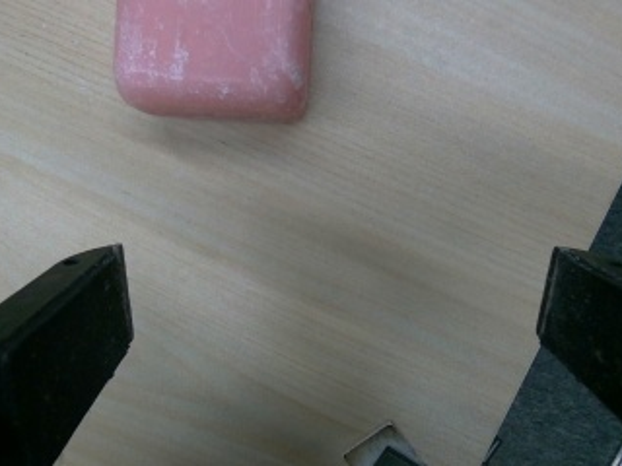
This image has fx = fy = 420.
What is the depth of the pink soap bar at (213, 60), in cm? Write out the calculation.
True size: about 5.3 cm
Endpoints: (115, 60), (310, 60)
Size in the image = 310 - 115 = 195 px
Depth = focal length * true size / size in the image = 420 * 5.3 / 195 = 11.4 cm
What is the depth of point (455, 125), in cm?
13.9
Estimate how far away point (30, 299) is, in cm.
6.8
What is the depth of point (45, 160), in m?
0.150
